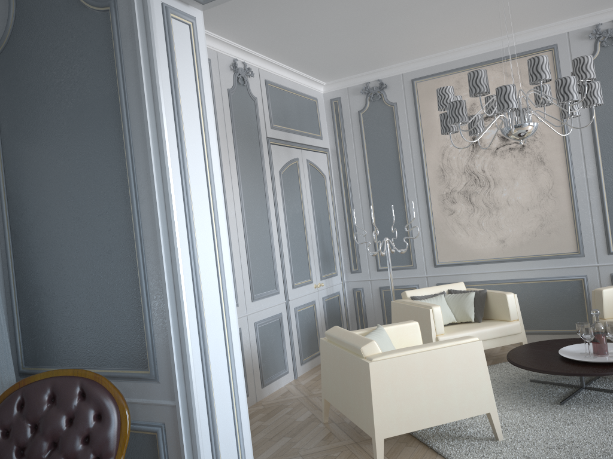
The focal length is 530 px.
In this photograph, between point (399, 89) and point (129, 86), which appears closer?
point (129, 86)

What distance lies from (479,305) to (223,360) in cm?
292

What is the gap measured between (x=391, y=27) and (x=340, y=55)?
64cm

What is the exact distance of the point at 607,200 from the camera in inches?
175

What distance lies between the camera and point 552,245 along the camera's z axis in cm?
464

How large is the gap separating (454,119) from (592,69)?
815mm

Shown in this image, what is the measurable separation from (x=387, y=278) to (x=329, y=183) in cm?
114

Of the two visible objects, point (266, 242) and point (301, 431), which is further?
point (266, 242)

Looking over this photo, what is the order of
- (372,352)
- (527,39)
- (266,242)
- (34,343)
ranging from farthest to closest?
(527,39)
(266,242)
(372,352)
(34,343)

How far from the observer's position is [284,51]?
4.43m

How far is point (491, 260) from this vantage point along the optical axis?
487 centimetres

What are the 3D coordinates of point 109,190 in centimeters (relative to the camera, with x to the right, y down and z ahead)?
(-76, -12, 204)

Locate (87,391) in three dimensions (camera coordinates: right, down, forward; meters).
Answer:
(-0.78, 0.61, 1.90)

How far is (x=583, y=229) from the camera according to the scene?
452 cm

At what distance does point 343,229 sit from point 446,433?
9.33 feet

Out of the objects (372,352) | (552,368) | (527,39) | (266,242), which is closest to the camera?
(372,352)

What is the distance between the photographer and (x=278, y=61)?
4.68 metres

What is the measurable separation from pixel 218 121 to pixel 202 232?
2.07 m

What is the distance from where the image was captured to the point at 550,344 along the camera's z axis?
373 cm

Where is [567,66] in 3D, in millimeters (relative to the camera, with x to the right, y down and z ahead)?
(2231, -1314, 4532)

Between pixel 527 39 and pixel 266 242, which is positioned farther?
pixel 527 39

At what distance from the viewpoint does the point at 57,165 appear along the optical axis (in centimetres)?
217

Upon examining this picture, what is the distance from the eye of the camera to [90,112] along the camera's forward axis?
2.08 m
